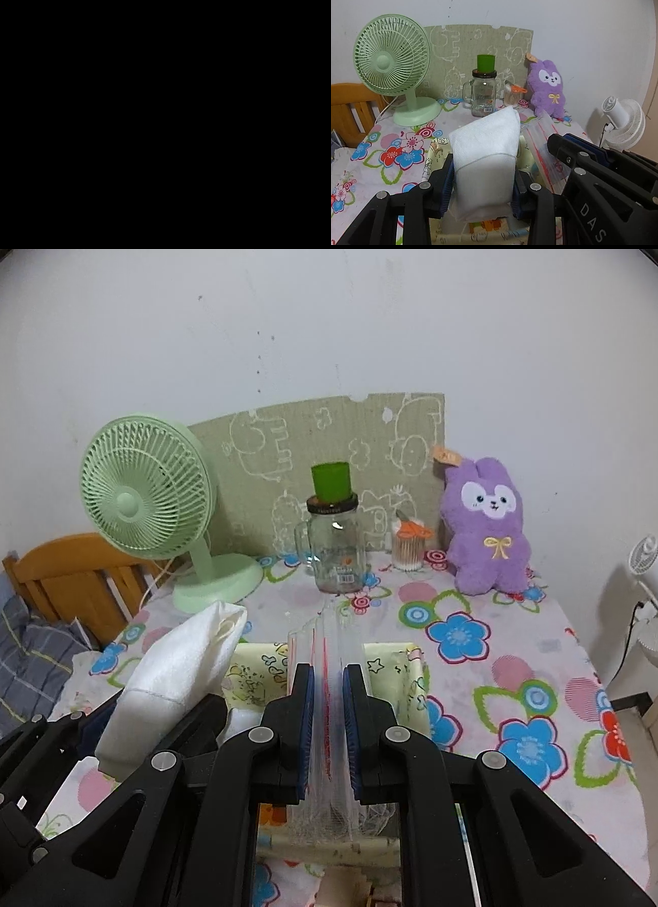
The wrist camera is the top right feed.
Side to side, the width of the white soft pack near (485, 151) is about 4.1 cm.
The z-distance from the camera to the fabric bin near (439, 237) is 10.3 cm.
